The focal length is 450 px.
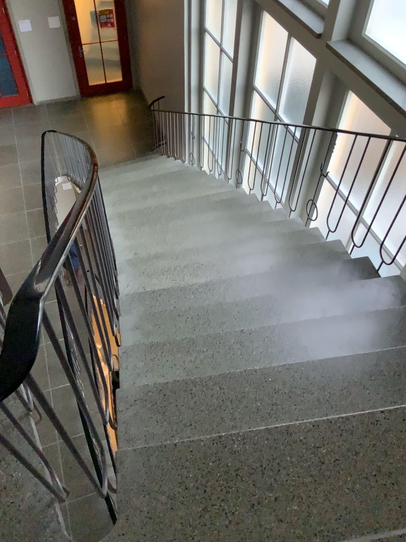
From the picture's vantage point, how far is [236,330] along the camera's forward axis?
2.23 meters

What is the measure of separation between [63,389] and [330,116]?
3.41 meters

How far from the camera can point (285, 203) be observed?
4.27 metres

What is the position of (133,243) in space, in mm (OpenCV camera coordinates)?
(-581, -184, 3783)

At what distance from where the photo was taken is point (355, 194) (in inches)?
140

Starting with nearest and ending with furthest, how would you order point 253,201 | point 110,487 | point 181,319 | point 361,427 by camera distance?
point 110,487, point 361,427, point 181,319, point 253,201

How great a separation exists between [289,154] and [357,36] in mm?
1258

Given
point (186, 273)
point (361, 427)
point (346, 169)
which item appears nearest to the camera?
point (361, 427)

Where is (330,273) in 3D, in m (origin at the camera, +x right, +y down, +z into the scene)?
(0.80, 0.05, 2.81)

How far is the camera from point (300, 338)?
2119 millimetres

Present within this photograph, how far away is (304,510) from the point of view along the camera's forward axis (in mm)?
1325

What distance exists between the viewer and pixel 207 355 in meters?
2.03

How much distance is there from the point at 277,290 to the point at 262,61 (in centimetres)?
299

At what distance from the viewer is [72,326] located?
3.47 ft

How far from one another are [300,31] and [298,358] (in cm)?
286

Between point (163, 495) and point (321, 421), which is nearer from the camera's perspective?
point (163, 495)

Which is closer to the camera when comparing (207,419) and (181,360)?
(207,419)

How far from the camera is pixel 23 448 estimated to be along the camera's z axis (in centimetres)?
108

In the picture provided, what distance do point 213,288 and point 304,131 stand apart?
6.16 feet

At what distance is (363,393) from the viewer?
1.74 meters

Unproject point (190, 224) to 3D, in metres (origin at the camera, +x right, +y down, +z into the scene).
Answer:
(-0.11, -0.38, 4.13)

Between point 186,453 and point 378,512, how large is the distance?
59 centimetres

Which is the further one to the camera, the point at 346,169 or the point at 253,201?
the point at 253,201
